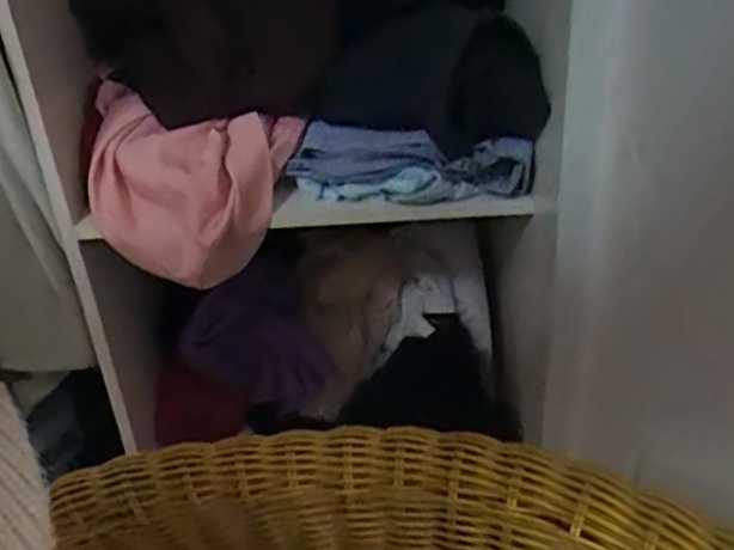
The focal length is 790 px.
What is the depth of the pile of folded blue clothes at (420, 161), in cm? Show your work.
Edge pixels: (292, 156), (532, 178)
True size ≈ 26.7 cm
Size in the image = √((532 - 292)² + (178 - 156)²) = 241 px
Depth = focal length · true size / size in the image = 790 · 26.7 / 241 = 87.5 cm
